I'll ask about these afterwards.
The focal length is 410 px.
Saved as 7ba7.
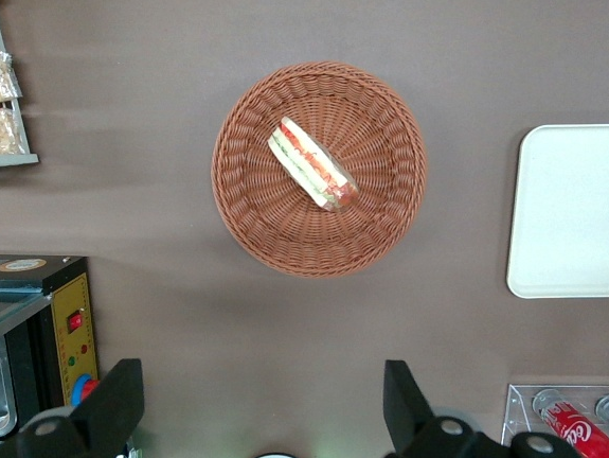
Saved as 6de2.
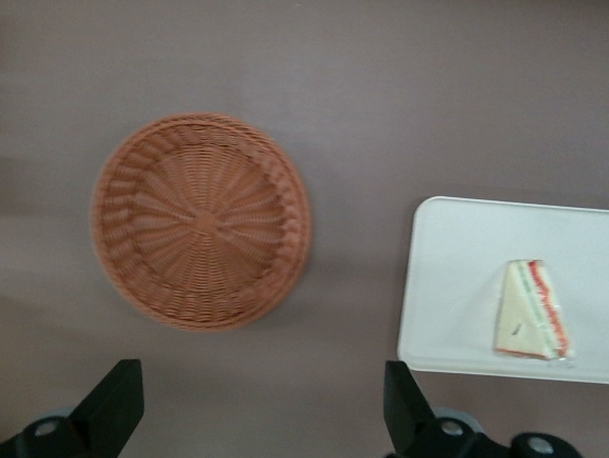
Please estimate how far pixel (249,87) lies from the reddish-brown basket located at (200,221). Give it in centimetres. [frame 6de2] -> About 19.8 cm.
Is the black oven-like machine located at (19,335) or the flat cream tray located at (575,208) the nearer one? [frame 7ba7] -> That's the black oven-like machine.
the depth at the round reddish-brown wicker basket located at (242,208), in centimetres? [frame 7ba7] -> Approximately 59.9 cm.
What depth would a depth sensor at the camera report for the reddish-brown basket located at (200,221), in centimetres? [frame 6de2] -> Looks like 58.0 cm.
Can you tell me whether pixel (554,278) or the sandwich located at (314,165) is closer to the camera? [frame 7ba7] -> Pretty sure it's the sandwich located at (314,165).
